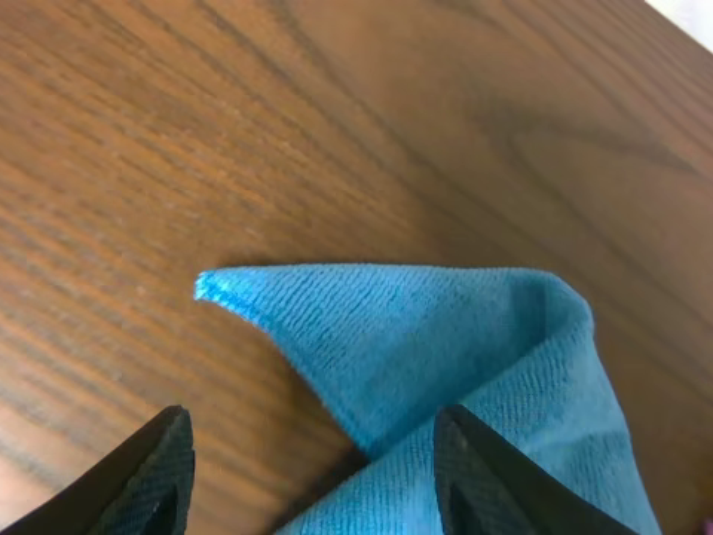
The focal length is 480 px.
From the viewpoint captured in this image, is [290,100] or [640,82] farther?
[640,82]

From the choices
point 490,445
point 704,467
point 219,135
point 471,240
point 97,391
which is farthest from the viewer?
point 704,467

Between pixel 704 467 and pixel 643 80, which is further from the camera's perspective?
pixel 643 80

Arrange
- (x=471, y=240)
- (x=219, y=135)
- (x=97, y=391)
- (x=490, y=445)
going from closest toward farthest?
(x=490, y=445) < (x=97, y=391) < (x=219, y=135) < (x=471, y=240)

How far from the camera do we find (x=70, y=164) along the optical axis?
0.470 feet

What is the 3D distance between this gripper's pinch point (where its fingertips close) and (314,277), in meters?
0.072

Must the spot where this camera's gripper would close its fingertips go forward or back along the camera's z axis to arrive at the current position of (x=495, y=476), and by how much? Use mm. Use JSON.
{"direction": "back", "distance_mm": 25}

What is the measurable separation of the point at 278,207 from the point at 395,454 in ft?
0.293

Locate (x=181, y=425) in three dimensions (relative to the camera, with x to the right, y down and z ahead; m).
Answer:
(-0.032, 0.029, 0.085)

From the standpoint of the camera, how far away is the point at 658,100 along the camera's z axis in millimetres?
236

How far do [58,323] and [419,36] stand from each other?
16.9 centimetres

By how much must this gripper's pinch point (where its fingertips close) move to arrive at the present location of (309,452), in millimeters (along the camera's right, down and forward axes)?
(-6, 26, 63)

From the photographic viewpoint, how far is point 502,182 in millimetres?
199

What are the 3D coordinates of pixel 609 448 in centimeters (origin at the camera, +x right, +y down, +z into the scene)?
(8.3, 6.0, 16.9)

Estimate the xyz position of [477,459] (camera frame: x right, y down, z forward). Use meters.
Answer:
(0.018, 0.029, 0.075)

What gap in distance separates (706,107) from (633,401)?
14.7 centimetres

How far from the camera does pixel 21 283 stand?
134 millimetres

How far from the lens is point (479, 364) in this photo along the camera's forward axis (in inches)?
6.81

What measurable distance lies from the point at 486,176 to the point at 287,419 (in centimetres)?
12.0

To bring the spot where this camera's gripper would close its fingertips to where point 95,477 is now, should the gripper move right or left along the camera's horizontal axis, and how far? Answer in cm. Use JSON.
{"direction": "left", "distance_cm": 2.5}

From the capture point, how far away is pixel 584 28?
227 mm

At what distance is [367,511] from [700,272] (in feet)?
0.611

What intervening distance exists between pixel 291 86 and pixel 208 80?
3.0 cm

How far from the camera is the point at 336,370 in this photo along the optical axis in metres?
0.160

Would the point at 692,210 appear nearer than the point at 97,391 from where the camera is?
No

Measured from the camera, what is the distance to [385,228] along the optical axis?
17.9 cm

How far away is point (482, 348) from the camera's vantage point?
0.174 metres
